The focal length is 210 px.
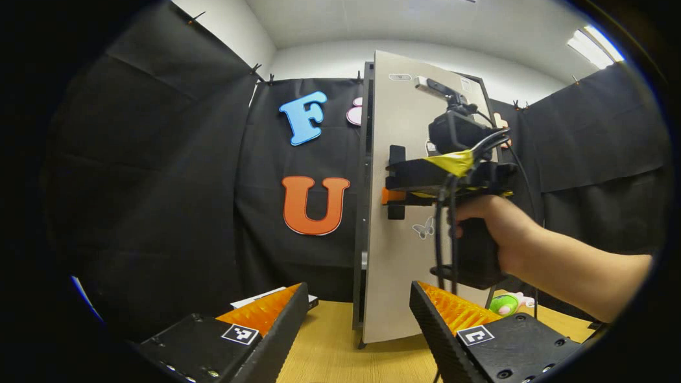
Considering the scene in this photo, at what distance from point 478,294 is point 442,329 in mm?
435

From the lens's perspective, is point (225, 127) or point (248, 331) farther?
point (225, 127)

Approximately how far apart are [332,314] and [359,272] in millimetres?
409

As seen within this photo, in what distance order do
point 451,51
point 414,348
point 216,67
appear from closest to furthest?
1. point 414,348
2. point 216,67
3. point 451,51

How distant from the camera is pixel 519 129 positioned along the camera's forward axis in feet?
2.92

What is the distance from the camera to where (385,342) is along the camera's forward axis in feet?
1.50

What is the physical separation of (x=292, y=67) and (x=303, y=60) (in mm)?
114

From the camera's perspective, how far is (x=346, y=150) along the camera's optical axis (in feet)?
3.22

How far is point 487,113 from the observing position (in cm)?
42.6

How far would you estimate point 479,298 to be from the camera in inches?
13.86

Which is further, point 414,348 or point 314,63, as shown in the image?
point 314,63

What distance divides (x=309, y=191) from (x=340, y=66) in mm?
1086

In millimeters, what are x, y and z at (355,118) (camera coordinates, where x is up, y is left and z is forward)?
(435, -72, 1021)

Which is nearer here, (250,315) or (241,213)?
(250,315)

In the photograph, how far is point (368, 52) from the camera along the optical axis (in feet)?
4.09

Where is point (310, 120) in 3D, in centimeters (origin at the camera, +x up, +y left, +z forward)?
(42.8, 16.4, 103.8)

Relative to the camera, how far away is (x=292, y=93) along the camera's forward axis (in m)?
1.07

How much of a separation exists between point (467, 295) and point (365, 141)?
0.47 metres

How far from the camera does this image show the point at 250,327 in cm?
8.2

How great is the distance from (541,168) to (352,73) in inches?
56.04

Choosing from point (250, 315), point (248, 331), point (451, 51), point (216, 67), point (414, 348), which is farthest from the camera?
point (451, 51)

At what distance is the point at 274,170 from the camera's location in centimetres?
95.6

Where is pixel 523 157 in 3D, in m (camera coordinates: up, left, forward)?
(0.241, -1.067, 0.853)
